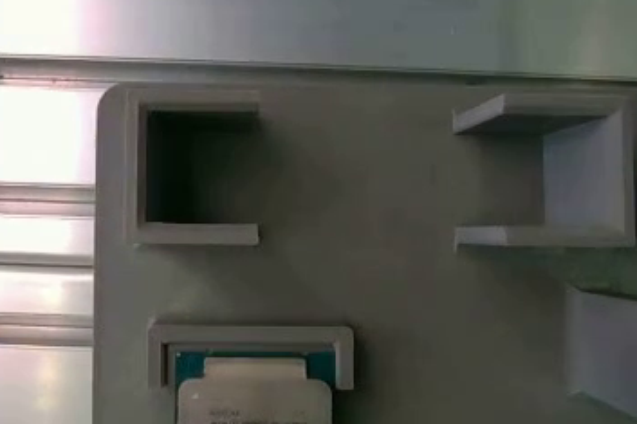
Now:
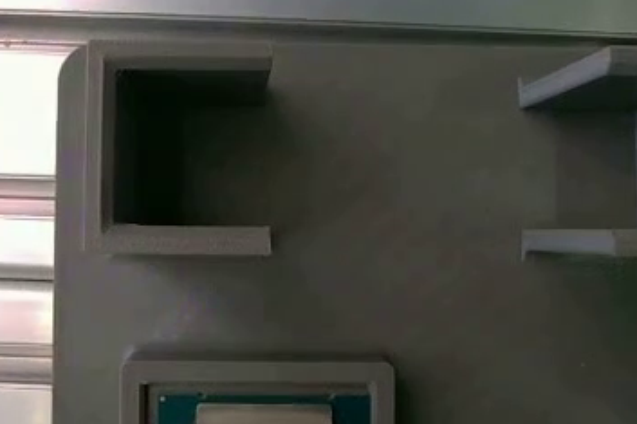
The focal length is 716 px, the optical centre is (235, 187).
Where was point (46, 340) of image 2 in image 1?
[87, 311]
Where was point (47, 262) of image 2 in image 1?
[88, 252]
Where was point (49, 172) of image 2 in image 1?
[90, 182]
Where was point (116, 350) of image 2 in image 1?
[142, 320]
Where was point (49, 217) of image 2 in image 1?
[90, 217]
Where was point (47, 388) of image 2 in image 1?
[89, 350]
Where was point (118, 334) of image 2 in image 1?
[143, 307]
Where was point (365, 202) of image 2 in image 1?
[333, 206]
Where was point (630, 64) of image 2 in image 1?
[521, 106]
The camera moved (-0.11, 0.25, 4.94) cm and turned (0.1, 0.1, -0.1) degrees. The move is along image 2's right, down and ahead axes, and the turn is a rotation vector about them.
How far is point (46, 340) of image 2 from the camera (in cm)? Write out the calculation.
In image 1: (87, 311)
Lens distortion: small
With the camera's turn undone = (87, 311) rotated by (-0.1, -0.1, 0.1) degrees = (85, 312)
Shift in x = 85 - 46 = 39 px
Pixels from centre = 85 - 235 = -150 px
Depth = (focal length * move right - pixels from centre * move ahead) / shift = (716 * (-0.11) - (-150) * 4.94) / 39 = (-78.76 - (-741)) / 39 = 662.24 / 39 = 17.0 cm
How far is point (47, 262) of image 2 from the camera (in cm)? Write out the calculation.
In image 1: (88, 252)
Lens distortion: small
With the camera's turn undone = (88, 252) rotated by (-0.1, -0.1, 0.1) degrees = (87, 253)
Shift in x = 87 - 47 = 40 px
Pixels from centre = 87 - 235 = -148 px
Depth = (focal length * move right - pixels from centre * move ahead) / shift = (716 * (-0.11) - (-148) * 4.94) / 40 = (-78.76 - (-731.12)) / 40 = 652.36 / 40 = 16.3 cm
